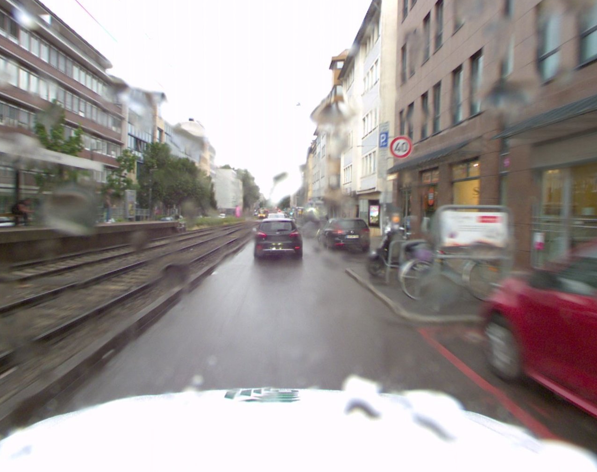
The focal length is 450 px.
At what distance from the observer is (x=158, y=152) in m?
59.3

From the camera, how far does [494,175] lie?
13558mm

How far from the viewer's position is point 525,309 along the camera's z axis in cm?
410

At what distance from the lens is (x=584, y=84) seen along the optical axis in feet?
31.8

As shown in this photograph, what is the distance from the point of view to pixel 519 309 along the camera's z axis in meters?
4.14

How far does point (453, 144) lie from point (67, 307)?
1293cm

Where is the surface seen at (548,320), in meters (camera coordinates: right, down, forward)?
(1.92, 0.64, 3.76)

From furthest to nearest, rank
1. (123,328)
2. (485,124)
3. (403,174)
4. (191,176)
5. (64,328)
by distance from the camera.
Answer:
(191,176)
(403,174)
(485,124)
(64,328)
(123,328)

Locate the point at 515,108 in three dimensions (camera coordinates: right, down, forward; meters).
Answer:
(5.60, -3.31, 12.33)

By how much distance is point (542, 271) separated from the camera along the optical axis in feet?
12.8

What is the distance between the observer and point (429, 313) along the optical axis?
23.3ft

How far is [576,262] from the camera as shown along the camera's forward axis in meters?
3.68

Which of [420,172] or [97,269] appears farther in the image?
[420,172]

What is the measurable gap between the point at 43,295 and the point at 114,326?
127 inches

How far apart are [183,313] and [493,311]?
439 cm

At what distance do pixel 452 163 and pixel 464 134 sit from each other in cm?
151

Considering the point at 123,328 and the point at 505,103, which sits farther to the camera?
the point at 505,103

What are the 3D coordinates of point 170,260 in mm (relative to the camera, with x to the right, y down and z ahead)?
(-4693, 841, 16040)

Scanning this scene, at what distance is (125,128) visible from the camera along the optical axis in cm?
5528

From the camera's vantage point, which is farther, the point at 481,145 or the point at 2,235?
the point at 481,145

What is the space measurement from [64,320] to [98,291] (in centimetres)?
256

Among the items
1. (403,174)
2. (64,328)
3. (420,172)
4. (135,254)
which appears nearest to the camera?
(64,328)

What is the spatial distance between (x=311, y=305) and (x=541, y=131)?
7.25m
